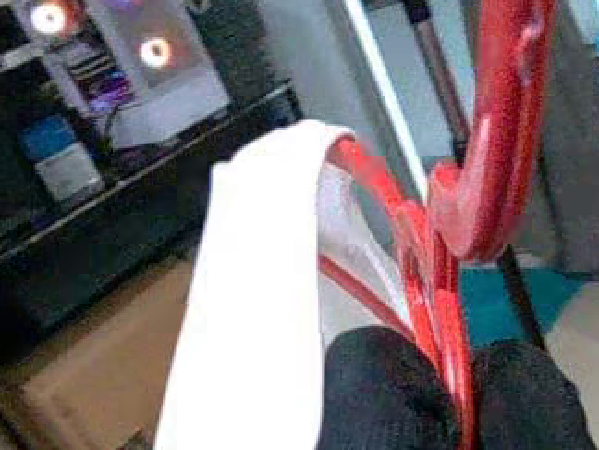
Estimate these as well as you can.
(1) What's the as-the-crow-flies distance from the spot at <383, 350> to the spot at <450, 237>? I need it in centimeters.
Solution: 1.5 centimeters
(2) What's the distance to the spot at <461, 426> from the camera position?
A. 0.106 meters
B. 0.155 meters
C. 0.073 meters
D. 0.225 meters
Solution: C.
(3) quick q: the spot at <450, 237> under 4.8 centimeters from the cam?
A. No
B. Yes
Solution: A.
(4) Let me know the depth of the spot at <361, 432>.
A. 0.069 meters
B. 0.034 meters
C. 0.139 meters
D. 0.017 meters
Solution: A.
